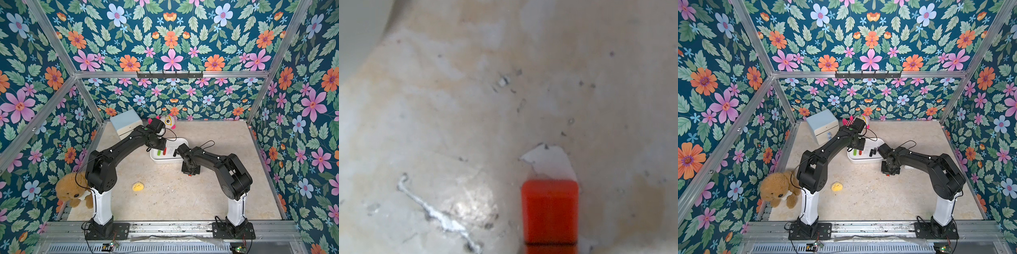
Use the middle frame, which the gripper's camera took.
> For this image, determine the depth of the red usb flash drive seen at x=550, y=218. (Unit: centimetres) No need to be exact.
It's about 8 cm away.
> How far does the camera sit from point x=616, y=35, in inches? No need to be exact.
3 in or so.
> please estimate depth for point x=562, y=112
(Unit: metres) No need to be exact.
I'd estimate 0.08 m.
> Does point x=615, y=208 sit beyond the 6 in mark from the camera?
nope
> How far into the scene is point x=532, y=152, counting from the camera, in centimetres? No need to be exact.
8 cm from the camera.
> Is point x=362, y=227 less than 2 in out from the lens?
nope
